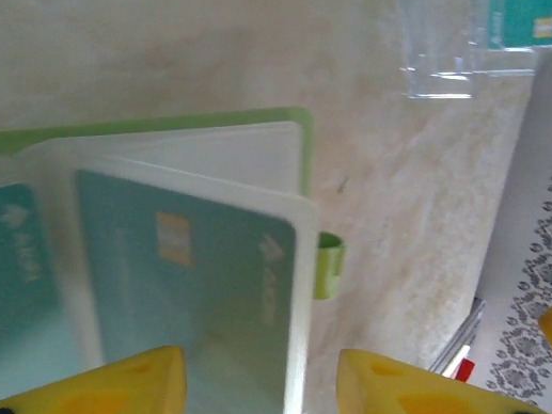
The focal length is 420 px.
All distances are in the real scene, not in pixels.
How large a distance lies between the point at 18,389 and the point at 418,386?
3.73 inches

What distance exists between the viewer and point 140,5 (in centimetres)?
10.5

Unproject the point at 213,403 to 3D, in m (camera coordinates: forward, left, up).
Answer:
(0.097, 0.015, -0.046)

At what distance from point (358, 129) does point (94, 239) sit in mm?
141

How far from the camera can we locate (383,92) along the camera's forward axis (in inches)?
8.49

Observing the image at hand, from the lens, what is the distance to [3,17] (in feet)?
0.273

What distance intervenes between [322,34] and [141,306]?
123 millimetres

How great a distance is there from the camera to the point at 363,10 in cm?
18.2

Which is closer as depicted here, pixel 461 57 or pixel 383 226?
pixel 461 57

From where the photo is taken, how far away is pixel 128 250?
96 mm

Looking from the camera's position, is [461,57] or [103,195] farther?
[461,57]

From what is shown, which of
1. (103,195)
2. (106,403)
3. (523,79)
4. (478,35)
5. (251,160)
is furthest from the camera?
(523,79)

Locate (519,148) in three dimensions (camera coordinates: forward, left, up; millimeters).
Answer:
(554, -314, 75)

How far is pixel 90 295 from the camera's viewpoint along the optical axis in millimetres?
110

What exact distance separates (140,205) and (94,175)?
15mm

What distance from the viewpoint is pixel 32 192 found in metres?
0.094

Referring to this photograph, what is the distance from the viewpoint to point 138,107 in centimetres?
11.2

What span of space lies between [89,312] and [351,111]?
0.141 metres

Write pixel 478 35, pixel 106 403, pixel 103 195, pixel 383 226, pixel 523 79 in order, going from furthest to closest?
pixel 523 79, pixel 383 226, pixel 478 35, pixel 103 195, pixel 106 403

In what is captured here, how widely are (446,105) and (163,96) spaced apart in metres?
0.229

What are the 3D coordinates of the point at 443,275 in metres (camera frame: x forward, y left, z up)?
(0.409, -0.161, -0.066)

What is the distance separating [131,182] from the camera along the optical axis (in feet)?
0.290
